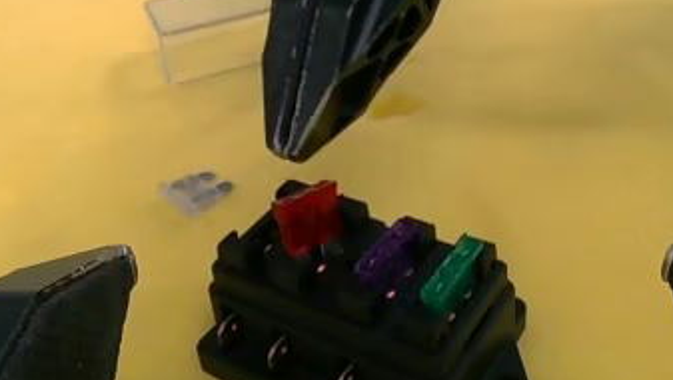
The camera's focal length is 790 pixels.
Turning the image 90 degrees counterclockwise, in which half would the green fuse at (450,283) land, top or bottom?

top

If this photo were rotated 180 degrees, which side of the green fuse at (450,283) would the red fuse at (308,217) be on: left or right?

right

